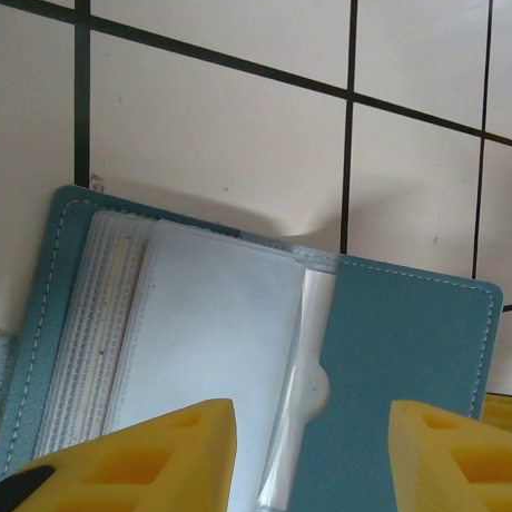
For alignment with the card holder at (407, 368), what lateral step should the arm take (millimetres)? right 33 millimetres
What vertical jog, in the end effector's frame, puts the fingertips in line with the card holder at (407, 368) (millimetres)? down 27 millimetres
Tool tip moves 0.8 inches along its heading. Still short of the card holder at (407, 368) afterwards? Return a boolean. true
